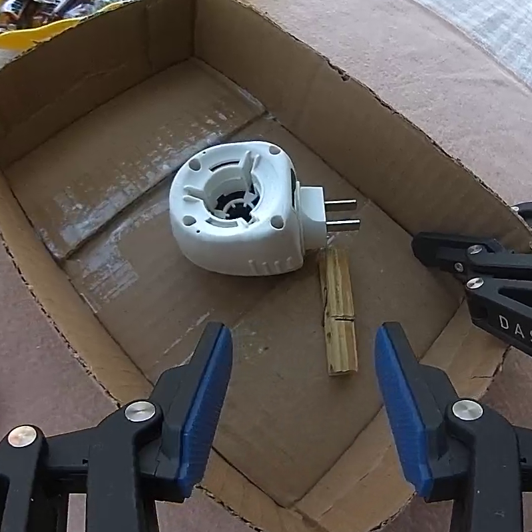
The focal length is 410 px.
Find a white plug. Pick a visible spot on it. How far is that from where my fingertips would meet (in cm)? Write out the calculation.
Where the fingertips would meet: pixel (303, 334), depth ≈ 13.1 cm
White plug: pixel (220, 185), depth ≈ 17.9 cm
Forward = object depth - fingertip depth = 17.9 - 13.1 = 4.8 cm
Right of the fingertips ≈ -3.7 cm
Down from the fingertips ≈ -5.3 cm
Straight-line distance = √(forward² + right² + down²) = √(4.8² + (-3.7)² + (-5.3)²) = 8.1 cm
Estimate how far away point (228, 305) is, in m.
0.19
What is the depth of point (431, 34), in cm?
34.8
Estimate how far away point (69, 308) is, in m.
0.14
